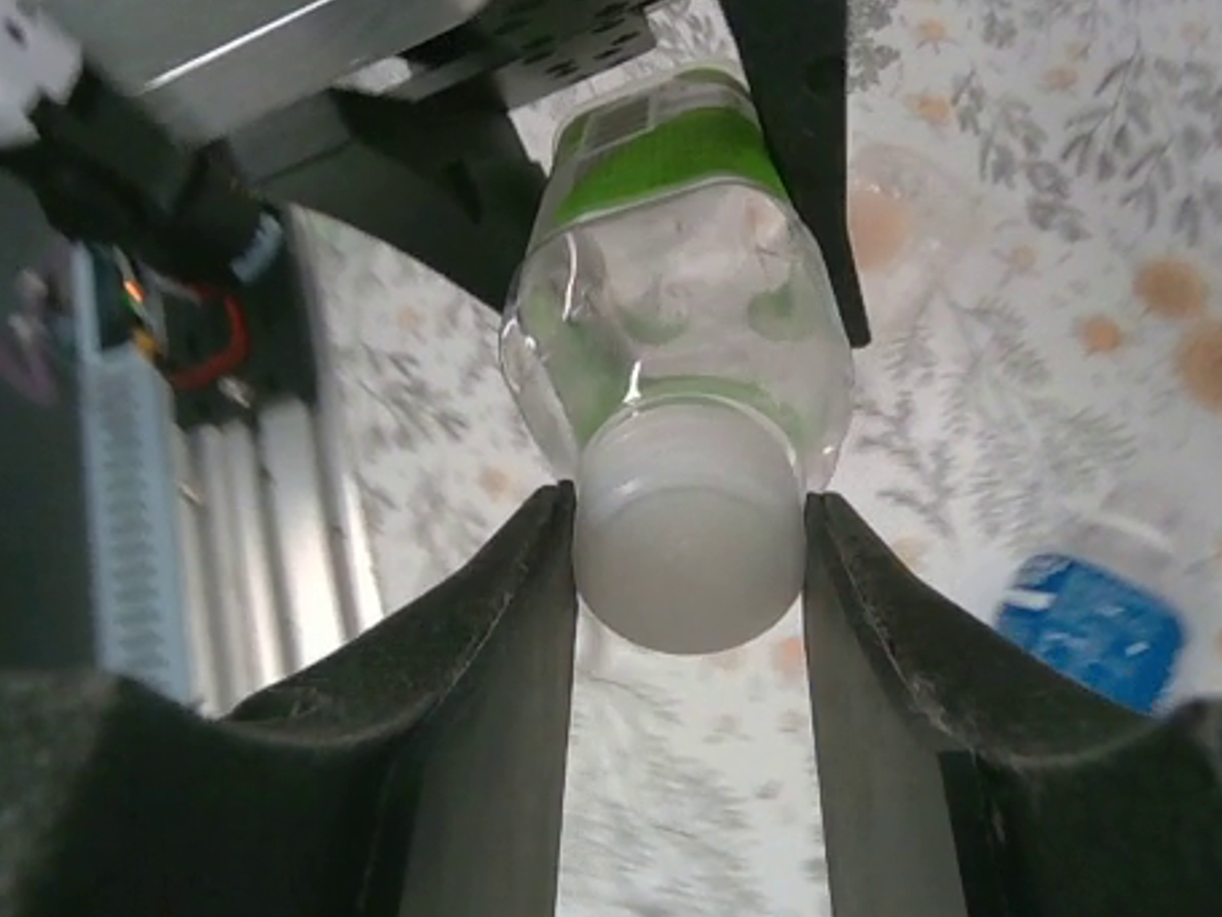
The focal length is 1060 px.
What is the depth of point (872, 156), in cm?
50.9
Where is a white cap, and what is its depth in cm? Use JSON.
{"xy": [690, 564], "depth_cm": 14.2}
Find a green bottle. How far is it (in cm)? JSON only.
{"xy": [671, 288], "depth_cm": 17.2}
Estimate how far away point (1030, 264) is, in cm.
47.7
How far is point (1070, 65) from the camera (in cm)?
51.2
